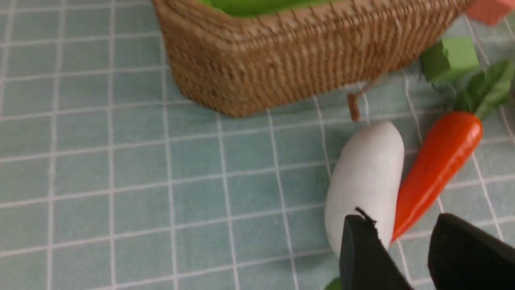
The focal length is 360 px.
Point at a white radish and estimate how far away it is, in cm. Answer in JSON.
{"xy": [367, 174], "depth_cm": 27.9}
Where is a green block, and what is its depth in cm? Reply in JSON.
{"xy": [449, 59], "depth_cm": 33.9}
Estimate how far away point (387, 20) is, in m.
0.26
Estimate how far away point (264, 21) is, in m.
0.23
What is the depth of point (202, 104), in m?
0.34
